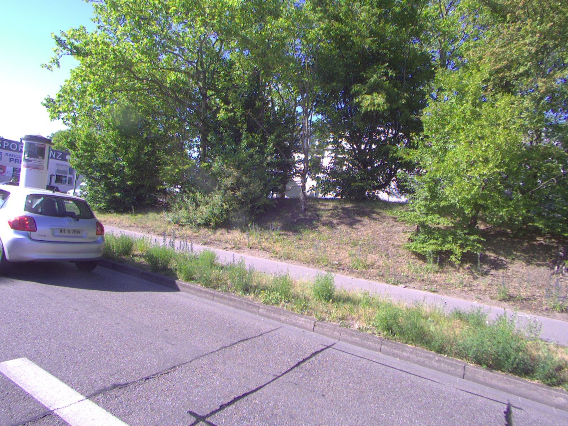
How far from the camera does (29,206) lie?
19.4 feet

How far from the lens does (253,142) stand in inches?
710

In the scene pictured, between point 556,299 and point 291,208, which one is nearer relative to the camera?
point 556,299

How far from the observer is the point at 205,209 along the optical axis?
541 inches

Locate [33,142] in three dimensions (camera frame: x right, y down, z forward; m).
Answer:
(-14.84, -4.03, 20.66)

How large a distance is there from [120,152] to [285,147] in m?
8.47

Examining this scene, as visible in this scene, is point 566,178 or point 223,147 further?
point 223,147

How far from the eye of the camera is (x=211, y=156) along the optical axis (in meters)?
16.2

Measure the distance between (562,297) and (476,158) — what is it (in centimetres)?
340

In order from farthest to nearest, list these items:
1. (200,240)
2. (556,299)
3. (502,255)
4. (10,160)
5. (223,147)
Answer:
(10,160)
(223,147)
(200,240)
(502,255)
(556,299)

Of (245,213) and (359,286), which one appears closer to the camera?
(359,286)

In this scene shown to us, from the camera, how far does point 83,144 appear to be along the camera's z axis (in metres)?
16.8

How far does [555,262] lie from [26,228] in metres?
11.6

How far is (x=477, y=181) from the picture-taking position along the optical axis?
28.5 feet

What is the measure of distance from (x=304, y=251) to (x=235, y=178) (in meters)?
4.71

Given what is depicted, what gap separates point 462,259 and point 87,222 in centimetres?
909

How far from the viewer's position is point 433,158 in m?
10.4

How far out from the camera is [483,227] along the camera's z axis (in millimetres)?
11577

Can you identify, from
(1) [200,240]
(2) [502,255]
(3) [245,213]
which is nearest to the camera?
(2) [502,255]

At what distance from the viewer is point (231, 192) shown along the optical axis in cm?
1432

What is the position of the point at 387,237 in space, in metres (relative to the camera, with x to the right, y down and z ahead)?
(3.43, 0.78, 11.68)

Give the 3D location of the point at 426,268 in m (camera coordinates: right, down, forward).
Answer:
(3.88, 1.46, 9.58)

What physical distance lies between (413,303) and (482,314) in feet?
3.87
